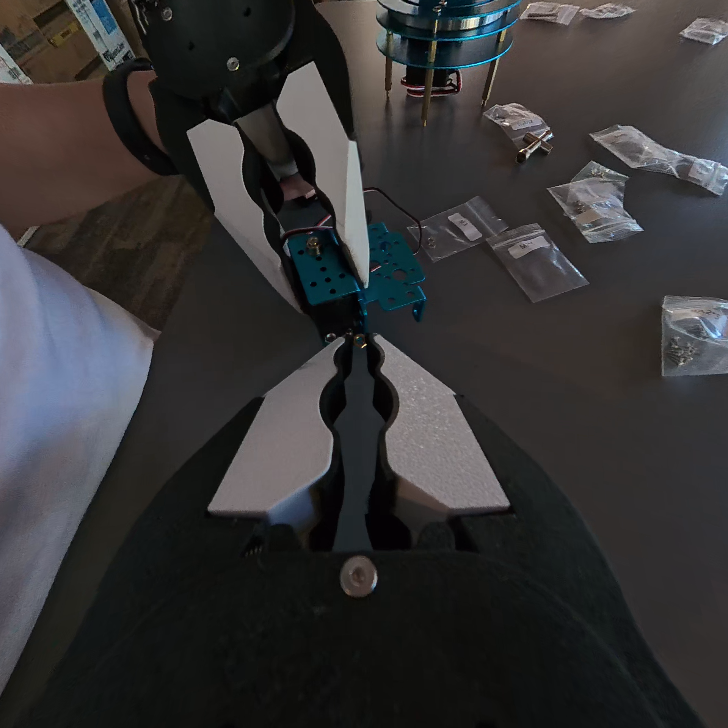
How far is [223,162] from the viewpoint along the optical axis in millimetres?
145

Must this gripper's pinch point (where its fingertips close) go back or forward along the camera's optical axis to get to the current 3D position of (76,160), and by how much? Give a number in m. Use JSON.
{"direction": "forward", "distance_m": 0.071}

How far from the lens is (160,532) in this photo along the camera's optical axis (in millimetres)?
60

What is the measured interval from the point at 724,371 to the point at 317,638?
0.737 feet

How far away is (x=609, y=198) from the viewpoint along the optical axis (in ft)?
0.769

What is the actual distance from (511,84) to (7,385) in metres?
0.474

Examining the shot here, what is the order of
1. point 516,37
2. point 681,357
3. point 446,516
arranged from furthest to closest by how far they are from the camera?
1. point 516,37
2. point 681,357
3. point 446,516

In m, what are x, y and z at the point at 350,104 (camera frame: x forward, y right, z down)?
(0.137, -0.006, -0.117)

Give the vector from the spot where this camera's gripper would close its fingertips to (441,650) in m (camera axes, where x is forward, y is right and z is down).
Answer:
(-0.111, 0.012, 0.053)

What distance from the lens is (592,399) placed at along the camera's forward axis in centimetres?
16.6

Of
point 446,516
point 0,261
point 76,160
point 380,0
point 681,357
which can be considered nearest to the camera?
point 446,516

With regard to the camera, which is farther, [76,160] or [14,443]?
[76,160]

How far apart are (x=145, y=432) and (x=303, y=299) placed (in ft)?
0.378

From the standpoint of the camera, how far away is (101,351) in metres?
0.166

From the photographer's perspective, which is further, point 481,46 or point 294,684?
point 481,46

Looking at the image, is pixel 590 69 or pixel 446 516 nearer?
pixel 446 516

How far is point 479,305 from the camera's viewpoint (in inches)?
7.77

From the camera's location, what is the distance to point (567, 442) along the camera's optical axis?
0.511 ft

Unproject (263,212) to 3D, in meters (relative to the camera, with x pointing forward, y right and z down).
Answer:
(0.144, -0.047, -0.071)

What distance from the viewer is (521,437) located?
0.158m

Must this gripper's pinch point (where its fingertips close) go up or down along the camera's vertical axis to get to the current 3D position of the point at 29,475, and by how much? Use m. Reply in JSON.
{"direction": "down", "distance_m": 0.060}

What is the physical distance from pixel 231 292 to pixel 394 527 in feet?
0.587

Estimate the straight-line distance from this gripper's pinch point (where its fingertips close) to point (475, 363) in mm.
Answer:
73

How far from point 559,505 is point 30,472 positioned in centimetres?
19.2

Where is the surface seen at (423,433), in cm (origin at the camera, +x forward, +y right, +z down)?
(8.2, 1.6, 1.9)

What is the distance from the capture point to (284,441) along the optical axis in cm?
8.0
